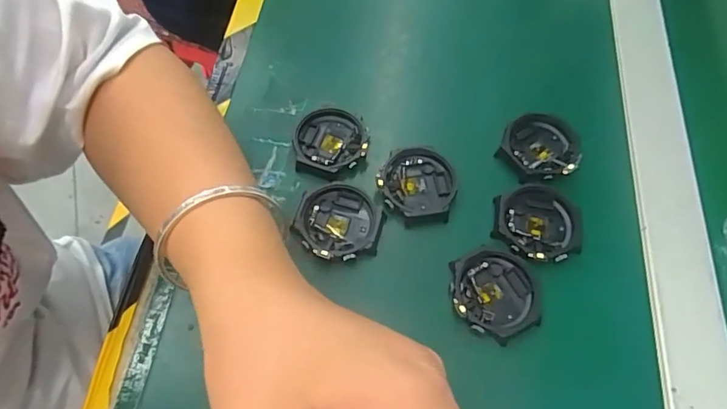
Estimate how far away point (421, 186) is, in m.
0.30
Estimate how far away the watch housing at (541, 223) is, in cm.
29.8
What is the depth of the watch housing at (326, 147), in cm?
32.1
